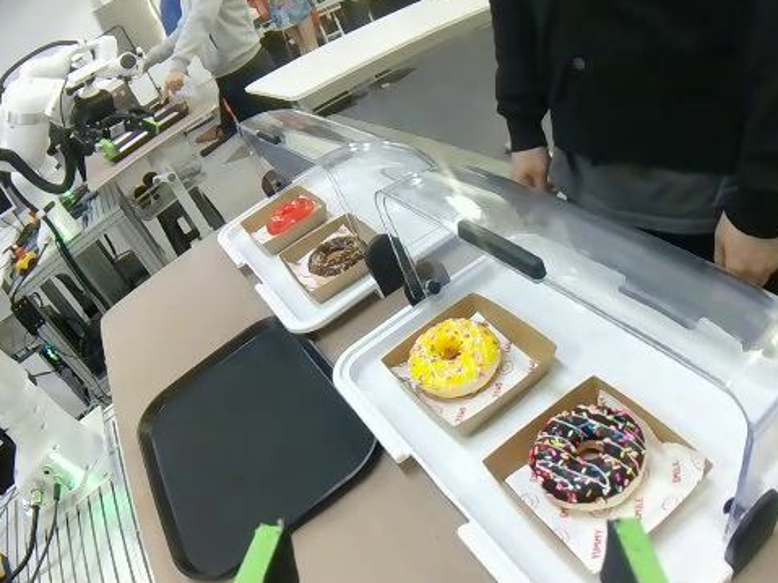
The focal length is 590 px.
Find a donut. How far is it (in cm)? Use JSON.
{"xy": [590, 450], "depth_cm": 44.2}
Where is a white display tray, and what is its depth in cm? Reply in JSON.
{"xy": [546, 580], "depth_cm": 41.9}
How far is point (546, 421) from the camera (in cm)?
49.1
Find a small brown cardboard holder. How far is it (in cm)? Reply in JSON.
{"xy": [528, 358], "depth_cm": 57.3}
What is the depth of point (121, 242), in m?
2.64
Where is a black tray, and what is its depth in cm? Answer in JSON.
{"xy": [250, 439], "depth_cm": 65.7}
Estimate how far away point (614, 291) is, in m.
0.36
